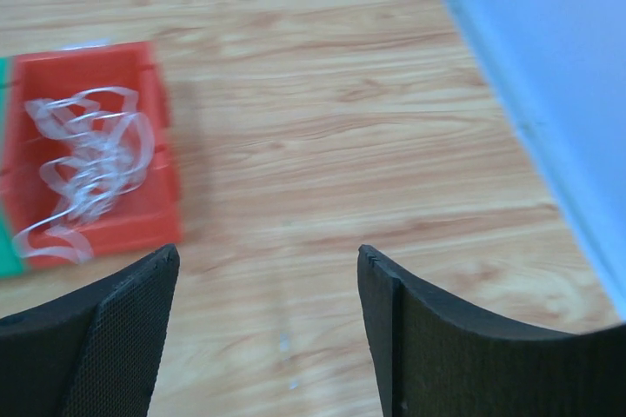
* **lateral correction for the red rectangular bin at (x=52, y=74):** left
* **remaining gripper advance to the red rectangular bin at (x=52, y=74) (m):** 0.223
